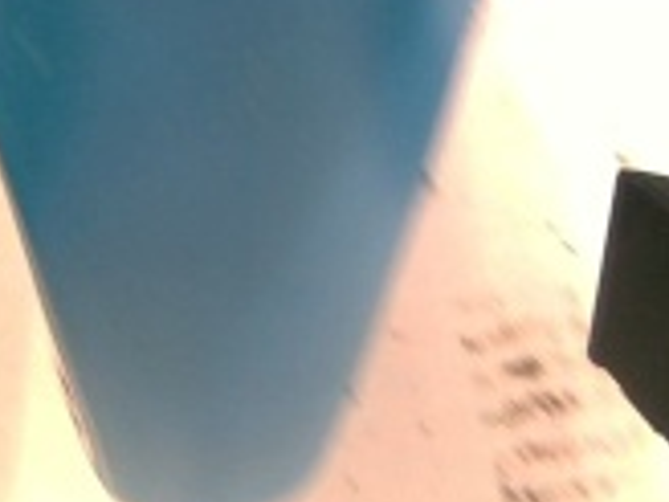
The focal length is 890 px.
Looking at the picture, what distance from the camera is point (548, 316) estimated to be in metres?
0.279

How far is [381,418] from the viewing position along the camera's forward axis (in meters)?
0.254

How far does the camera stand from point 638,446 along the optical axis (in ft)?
0.870

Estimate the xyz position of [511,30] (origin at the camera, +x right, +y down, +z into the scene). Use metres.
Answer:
(0.063, -0.081, 0.332)

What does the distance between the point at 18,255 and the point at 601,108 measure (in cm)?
20.2

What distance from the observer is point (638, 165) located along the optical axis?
31.2 cm

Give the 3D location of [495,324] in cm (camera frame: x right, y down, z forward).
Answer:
(4.5, 2.1, 27.5)

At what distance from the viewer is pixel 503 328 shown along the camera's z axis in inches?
10.79

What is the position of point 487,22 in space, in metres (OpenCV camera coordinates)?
(0.054, -0.084, 0.331)

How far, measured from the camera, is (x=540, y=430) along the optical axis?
0.858 feet

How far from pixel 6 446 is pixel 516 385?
5.60 inches

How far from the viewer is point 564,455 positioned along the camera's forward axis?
0.852 ft

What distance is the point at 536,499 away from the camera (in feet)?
0.829

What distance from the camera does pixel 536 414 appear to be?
26.4 cm

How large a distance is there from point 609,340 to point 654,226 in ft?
0.056
